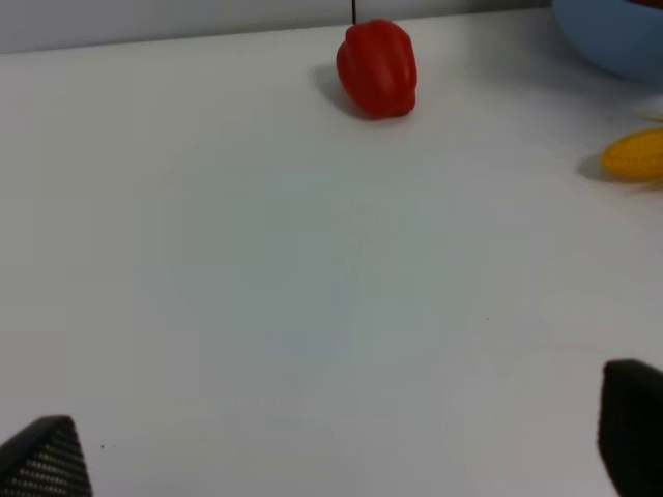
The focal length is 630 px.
The z-distance from the camera to the pepper near (376, 68) is 53.2 cm.
The depth offset of the spot at (278, 128) relative to the spot at (492, 199) is 7.4 cm.
Of the two, the bare table near (258, 259) and the spot at (607, 351), the one nearest the camera is the spot at (607, 351).
Along the camera's viewing axis, the spot at (159, 126) is 57.5 cm out.
Looking at the spot at (326, 151) and the spot at (256, 376), what sits nearer the lens is the spot at (256, 376).
From where the picture was taken, the spot at (36, 198) is about 51.9 cm away.
